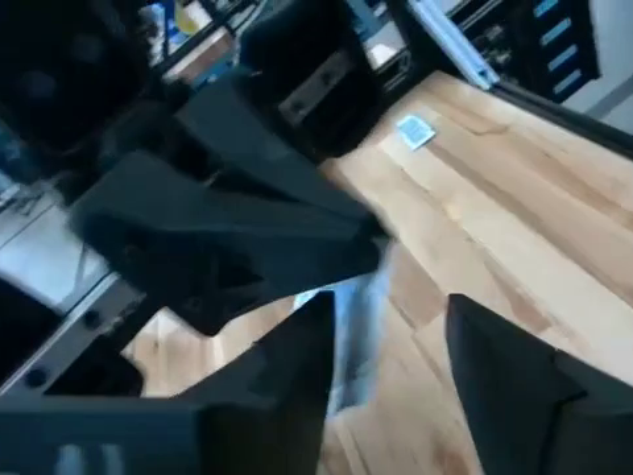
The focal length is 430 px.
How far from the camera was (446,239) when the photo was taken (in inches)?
14.99

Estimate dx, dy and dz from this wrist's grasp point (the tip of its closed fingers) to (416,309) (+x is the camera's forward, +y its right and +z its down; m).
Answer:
(0.248, 0.063, 0.041)

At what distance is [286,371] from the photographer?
6.5cm

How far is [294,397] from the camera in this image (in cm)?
6.1

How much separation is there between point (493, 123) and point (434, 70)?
170mm

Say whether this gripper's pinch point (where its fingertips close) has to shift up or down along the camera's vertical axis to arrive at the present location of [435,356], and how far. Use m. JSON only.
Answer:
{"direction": "down", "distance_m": 0.072}

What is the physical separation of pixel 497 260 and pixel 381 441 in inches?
6.56

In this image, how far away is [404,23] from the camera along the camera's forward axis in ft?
1.788

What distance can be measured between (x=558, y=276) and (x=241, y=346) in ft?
1.034

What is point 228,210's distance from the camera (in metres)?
0.110

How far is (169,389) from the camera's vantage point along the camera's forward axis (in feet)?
1.598

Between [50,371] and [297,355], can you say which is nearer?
[297,355]

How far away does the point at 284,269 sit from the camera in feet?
0.361

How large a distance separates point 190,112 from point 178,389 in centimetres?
41.4

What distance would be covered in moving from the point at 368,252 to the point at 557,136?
0.364m

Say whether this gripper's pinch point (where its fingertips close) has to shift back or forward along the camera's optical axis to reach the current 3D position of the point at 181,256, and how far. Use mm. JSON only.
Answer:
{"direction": "forward", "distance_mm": 27}

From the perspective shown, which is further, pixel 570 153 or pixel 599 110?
pixel 599 110

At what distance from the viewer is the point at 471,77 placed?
19.45 inches

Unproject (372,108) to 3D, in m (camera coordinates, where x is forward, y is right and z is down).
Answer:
(0.190, 0.025, -0.058)

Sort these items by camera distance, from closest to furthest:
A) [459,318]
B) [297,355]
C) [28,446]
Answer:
[28,446] → [297,355] → [459,318]

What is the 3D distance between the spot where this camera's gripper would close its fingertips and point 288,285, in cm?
3.0

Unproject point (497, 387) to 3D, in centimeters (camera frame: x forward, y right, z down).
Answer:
(7.5, 3.3, 2.7)

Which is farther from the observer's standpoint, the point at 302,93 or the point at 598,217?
the point at 598,217

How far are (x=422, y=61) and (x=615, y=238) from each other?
0.374 metres

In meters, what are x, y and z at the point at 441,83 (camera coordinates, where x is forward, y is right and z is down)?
(0.541, 0.162, -0.200)

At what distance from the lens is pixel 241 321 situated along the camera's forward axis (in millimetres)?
486

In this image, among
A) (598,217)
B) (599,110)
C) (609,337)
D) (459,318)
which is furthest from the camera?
(599,110)
